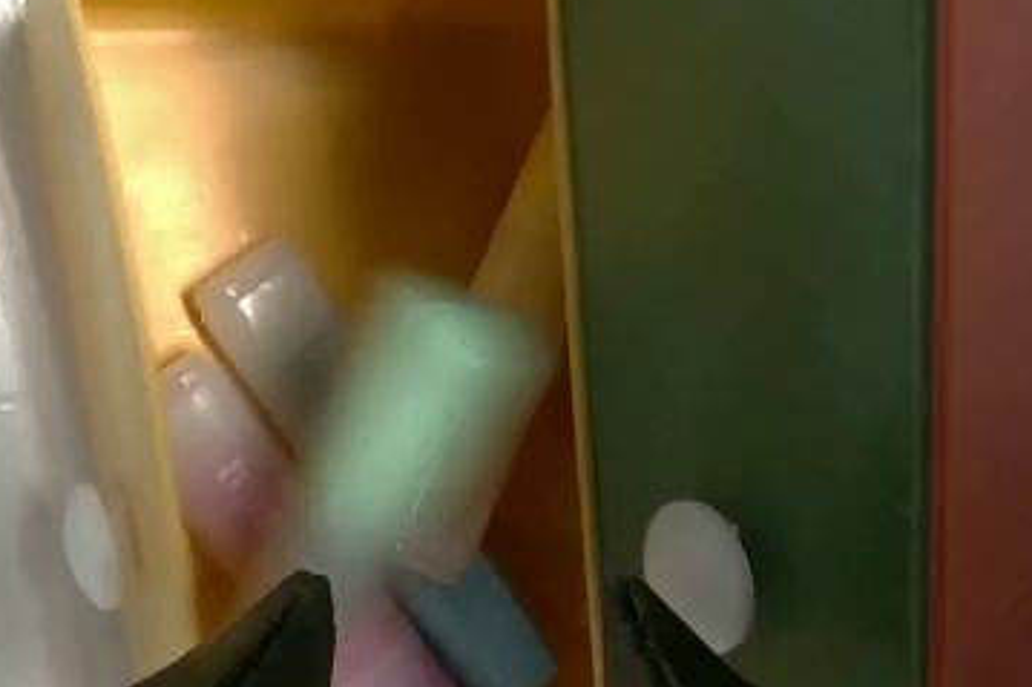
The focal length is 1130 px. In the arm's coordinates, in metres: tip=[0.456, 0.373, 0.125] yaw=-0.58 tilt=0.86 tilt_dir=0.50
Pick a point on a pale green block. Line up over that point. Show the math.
Pale green block: at (421, 426)
Spot straight below the gripper: (258, 493)
Offset right in the image ≈ 0.023 m
Offset up in the image ≈ 0.015 m
Image right, in the arm's axes = (cos(yaw), sin(yaw)) = (cos(-0.58), sin(-0.58)) = (0.836, -0.548)
Image up, in the arm's axes = (-sin(yaw), cos(yaw)) = (0.548, 0.836)
Move = offset right × image right + offset up × image up = 0.023 × (0.836, -0.548) + 0.015 × (0.548, 0.836) = (0.027, 0.000) m
Target = tip + move = (0.456, 0.373) + (0.027, 0.000) = (0.483, 0.373) m
Length of the move = √(0.027² + 0.000²) = 0.027 m
Already lined up (within 0.02 m)? 0.027 ≥ 0.02, so no
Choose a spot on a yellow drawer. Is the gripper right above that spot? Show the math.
Yellow drawer: at (104, 231)
Spot straight below the gripper: (258, 493)
Offset right in the image ≈ -0.037 m
Offset up in the image ≈ 0.049 m
Image right, in the arm's axes = (cos(yaw), sin(yaw)) = (cos(-0.58), sin(-0.58)) = (0.836, -0.548)
Image up, in the arm's axes = (-sin(yaw), cos(yaw)) = (0.548, 0.836)
Move = offset right × image right + offset up × image up = -0.037 × (0.836, -0.548) + 0.049 × (0.548, 0.836) = (-0.004, 0.061) m
Target = tip + move = (0.456, 0.373) + (-0.004, 0.061) = (0.452, 0.434) m
Length of the move = √((-0.004)² + 0.061²) = 0.061 m
Lined up (within 0.02 m)? 0.061 ≥ 0.02, so no
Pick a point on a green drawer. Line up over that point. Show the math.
Green drawer: at (743, 202)
Spot straight below the gripper: (258, 493)
Offset right in the image ≈ 0.032 m
Offset up in the image ≈ 0.052 m
Image right, in the arm's axes = (cos(yaw), sin(yaw)) = (cos(-0.58), sin(-0.58)) = (0.836, -0.548)
Image up, in the arm's axes = (-sin(yaw), cos(yaw)) = (0.548, 0.836)
Move = offset right × image right + offset up × image up = 0.032 × (0.836, -0.548) + 0.052 × (0.548, 0.836) = (0.055, 0.026) m
Target = tip + move = (0.456, 0.373) + (0.055, 0.026) = (0.511, 0.399) m
Length of the move = √(0.055² + 0.026²) = 0.061 m
Already lined up (within 0.02 m)? 0.061 ≥ 0.02, so no
